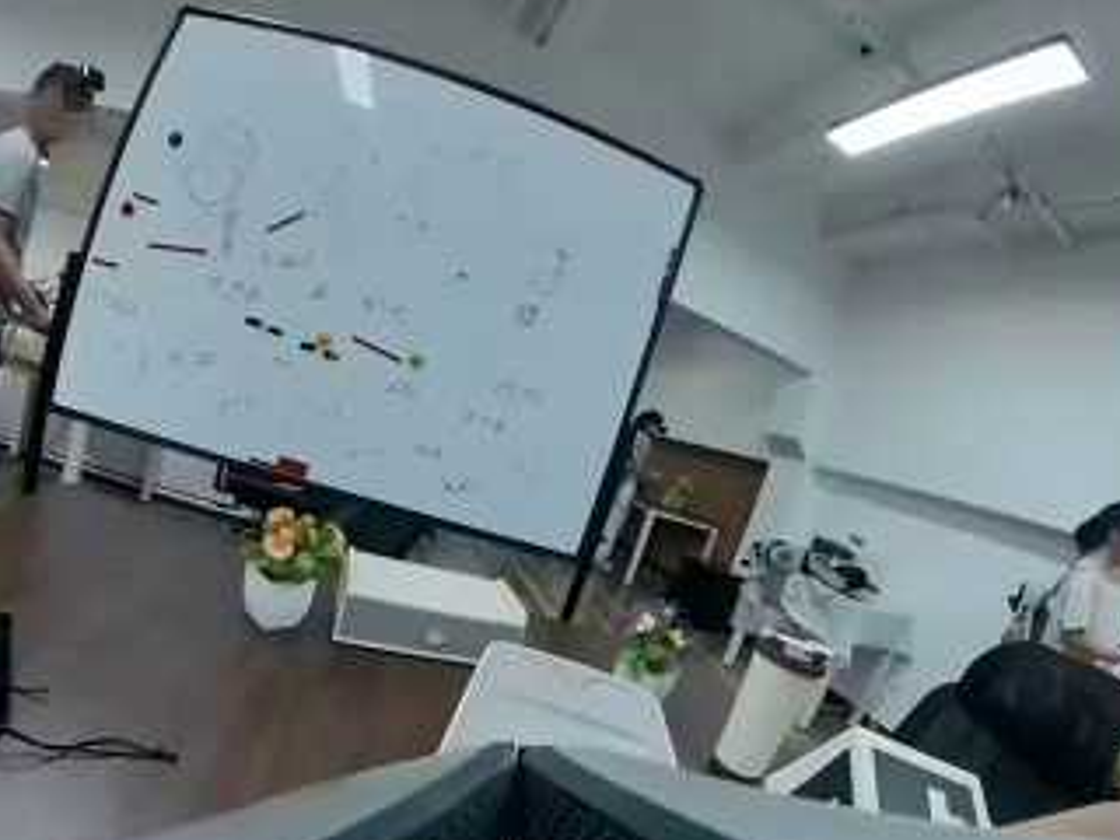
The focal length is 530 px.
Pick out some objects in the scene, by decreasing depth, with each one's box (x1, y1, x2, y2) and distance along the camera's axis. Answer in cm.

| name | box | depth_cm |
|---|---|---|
| whiteboard | [52, 10, 700, 556] | 97.6 |
| potted flower | [612, 602, 690, 700] | 65.4 |
| white box | [332, 550, 528, 665] | 62.6 |
| potted flower | [242, 508, 346, 630] | 56.3 |
| white cylindrical container | [714, 630, 830, 780] | 53.1 |
| white box | [441, 644, 676, 766] | 48.1 |

